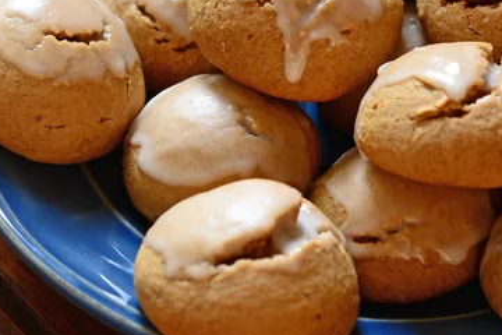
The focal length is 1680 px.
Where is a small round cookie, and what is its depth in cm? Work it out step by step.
Position in the image: (248, 277)
Opposite edges: (140, 254), (357, 299)
Span in pixels = sqrt((357 - 140)**2 + (299 - 254)**2) = 222 px
Real span ~ 5.0 cm
Distance from the camera = focal length * real span / span in pixels = 1680 * 5.0 / 222 = 37.8 cm
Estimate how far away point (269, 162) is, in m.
0.414
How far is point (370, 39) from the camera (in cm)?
42.2
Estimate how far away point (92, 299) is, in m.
0.391
